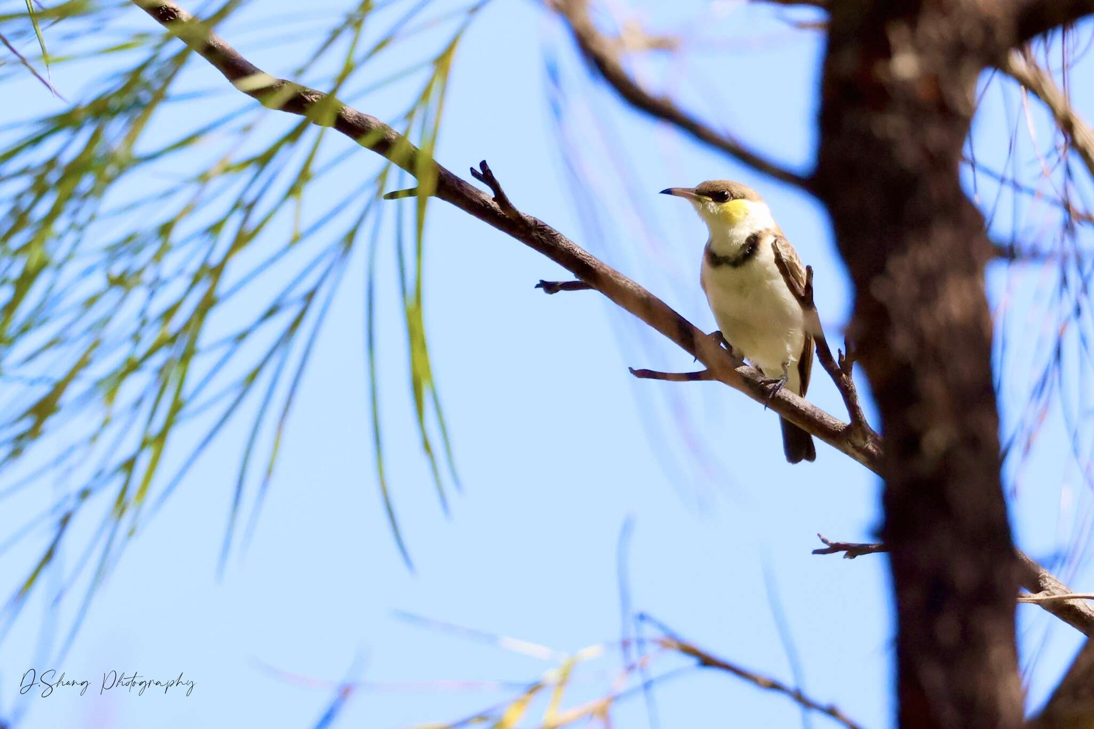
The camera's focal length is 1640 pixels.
**Question:** How far does the bird near (755,293) lie from the point of view of this shot?
**Answer:** 78.7 centimeters

